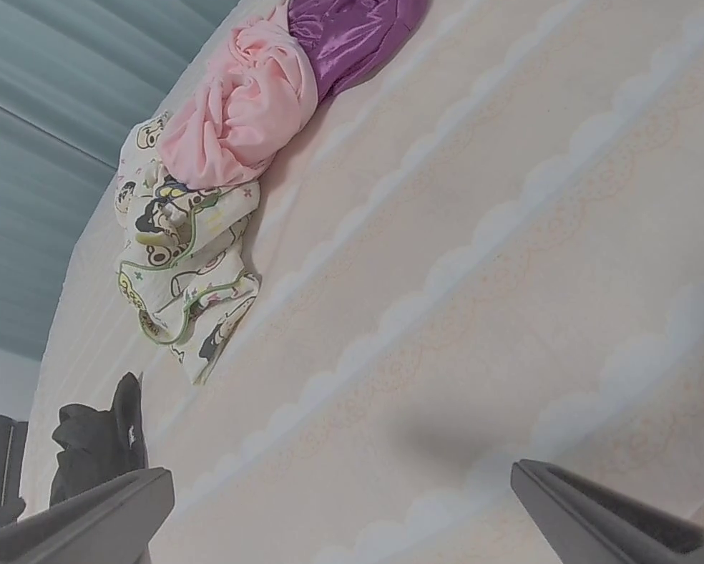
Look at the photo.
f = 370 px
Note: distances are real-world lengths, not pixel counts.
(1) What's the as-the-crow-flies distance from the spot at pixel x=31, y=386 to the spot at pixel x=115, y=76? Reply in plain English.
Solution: The spot at pixel x=115, y=76 lies at a distance from the spot at pixel x=31, y=386 of about 2004 millimetres.
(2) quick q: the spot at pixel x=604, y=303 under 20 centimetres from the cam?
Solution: yep
